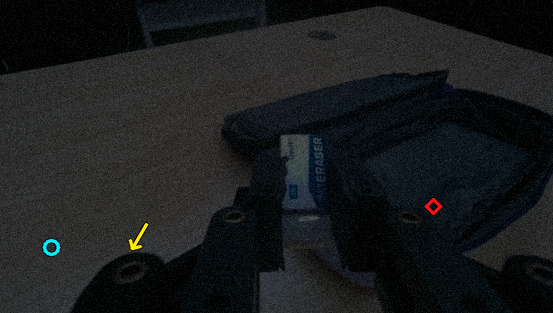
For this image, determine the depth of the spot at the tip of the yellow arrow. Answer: The spot at the tip of the yellow arrow sits 0.184 m from the camera.
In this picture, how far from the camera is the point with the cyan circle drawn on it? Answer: The camera sees the point with the cyan circle drawn on it at a depth of 0.183 m.
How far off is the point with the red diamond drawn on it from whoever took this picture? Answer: The estimated depth of the point with the red diamond drawn on it from the camera is 0.193 m.
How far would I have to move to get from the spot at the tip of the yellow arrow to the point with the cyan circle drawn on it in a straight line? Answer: Straight-line distance, the spot at the tip of the yellow arrow to the point with the cyan circle drawn on it: 0.052 m.
